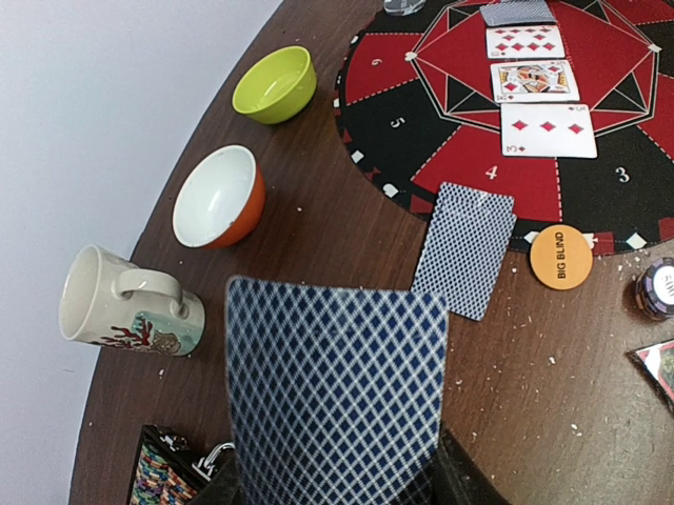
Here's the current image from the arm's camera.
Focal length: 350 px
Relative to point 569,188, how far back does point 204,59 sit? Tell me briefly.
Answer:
Depth-wise, point 204,59 exceeds point 569,188 by 0.260 metres.
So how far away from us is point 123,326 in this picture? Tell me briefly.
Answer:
In this image, the depth of point 123,326 is roughly 0.266 metres.
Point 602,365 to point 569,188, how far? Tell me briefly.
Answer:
The direct distance between point 602,365 and point 569,188 works out to 0.138 metres.
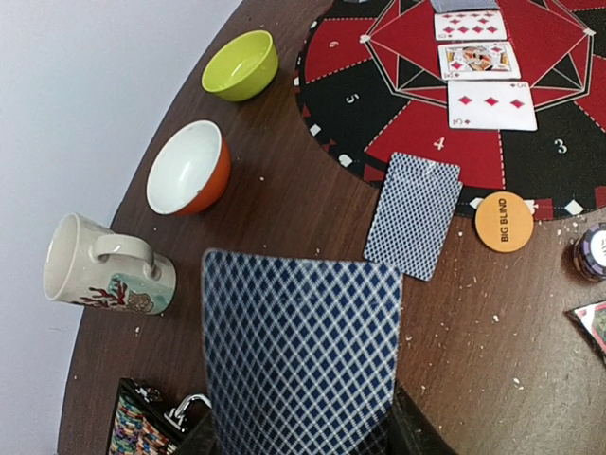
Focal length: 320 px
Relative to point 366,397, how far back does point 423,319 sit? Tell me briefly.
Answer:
Depth-wise, point 423,319 exceeds point 366,397 by 0.152 metres.
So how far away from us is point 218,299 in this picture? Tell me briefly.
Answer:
In this image, the depth of point 218,299 is roughly 0.078 metres.
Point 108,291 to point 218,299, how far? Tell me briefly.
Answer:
The direct distance between point 108,291 and point 218,299 works out to 0.261 metres.
